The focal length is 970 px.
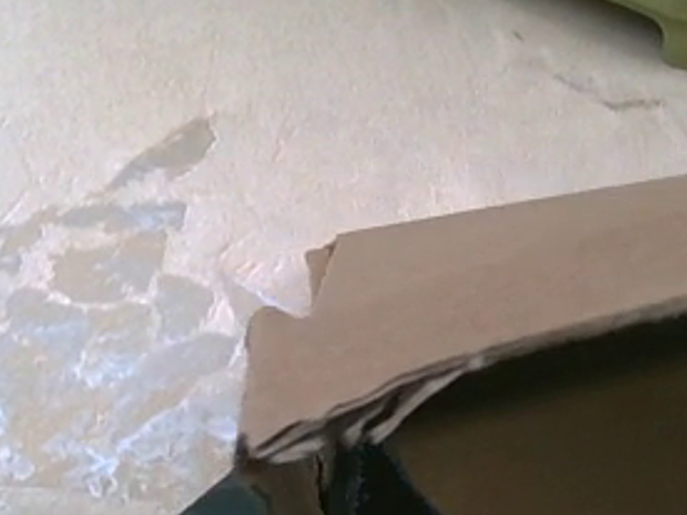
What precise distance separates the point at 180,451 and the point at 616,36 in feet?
0.59

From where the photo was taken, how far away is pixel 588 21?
29.8cm

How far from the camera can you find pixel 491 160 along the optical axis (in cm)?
26.9

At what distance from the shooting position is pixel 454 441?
242 millimetres

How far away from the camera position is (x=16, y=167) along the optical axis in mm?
265

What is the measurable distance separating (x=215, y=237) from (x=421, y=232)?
0.05 m

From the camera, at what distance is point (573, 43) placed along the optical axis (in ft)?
0.96

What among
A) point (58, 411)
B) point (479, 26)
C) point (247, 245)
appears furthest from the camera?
point (479, 26)

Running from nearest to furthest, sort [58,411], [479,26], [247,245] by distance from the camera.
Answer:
1. [58,411]
2. [247,245]
3. [479,26]

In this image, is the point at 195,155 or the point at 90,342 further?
the point at 195,155

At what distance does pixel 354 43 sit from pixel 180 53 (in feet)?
0.17

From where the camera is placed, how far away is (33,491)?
219 mm

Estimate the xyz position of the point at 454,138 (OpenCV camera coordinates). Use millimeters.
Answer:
(31, -34, 273)

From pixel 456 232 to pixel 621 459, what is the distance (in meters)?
0.07

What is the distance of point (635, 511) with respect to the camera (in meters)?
0.23

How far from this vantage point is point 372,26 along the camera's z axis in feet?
0.97

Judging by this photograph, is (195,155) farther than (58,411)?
Yes

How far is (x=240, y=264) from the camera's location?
0.821ft

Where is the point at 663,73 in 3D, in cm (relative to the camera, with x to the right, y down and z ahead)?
(9.6, -5.5, 28.7)

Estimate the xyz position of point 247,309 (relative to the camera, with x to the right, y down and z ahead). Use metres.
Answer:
(-0.024, 0.013, 0.243)

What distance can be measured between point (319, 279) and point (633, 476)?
0.09 metres

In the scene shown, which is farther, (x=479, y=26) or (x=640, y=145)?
(x=479, y=26)

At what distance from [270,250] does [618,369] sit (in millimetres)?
96
